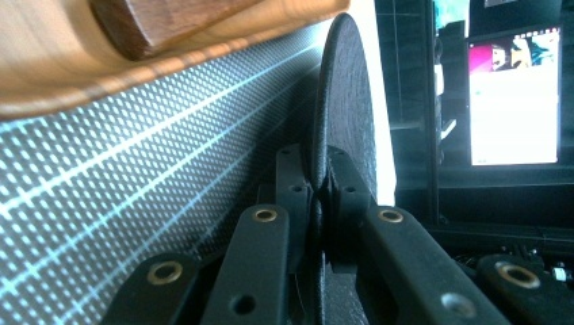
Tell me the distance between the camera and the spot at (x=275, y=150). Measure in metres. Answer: That's 0.140 meters.
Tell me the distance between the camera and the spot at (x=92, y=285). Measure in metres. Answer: That's 0.066 meters.
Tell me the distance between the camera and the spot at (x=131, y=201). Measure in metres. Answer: That's 0.075 meters.
